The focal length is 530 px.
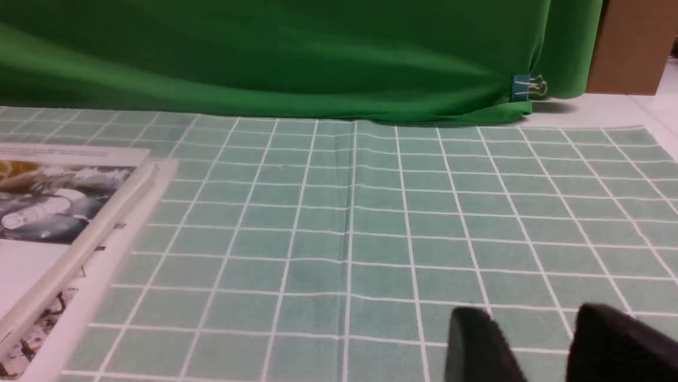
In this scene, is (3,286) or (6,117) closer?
(3,286)

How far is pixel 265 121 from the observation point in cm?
61.3

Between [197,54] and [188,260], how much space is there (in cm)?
32.0

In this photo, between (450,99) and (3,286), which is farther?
(450,99)

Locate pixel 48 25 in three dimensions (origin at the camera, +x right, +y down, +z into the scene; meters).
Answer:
(-0.330, -0.188, 0.617)

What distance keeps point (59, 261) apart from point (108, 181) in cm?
10.4

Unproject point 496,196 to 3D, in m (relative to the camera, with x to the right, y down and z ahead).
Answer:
(0.143, 0.005, 0.486)

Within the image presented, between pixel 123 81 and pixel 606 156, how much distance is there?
21.38 inches

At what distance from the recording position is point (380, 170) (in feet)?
1.706

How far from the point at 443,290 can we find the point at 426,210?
0.101 m

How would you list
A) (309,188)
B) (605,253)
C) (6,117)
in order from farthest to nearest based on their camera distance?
(6,117) → (309,188) → (605,253)

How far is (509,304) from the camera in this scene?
1.199ft

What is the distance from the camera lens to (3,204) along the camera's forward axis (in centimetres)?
39.3

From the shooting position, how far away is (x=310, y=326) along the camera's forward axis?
33.9 cm

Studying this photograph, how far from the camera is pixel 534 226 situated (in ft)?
1.471

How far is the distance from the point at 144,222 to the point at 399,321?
0.220 meters

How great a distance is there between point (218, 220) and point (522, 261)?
241 millimetres

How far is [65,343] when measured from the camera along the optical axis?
0.317 m

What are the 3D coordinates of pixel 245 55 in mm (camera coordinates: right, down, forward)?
(-108, -156, 623)

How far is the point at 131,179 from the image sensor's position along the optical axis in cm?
44.6

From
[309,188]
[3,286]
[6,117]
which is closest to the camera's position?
[3,286]

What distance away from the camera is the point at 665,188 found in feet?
1.682

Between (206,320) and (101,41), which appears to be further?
(101,41)
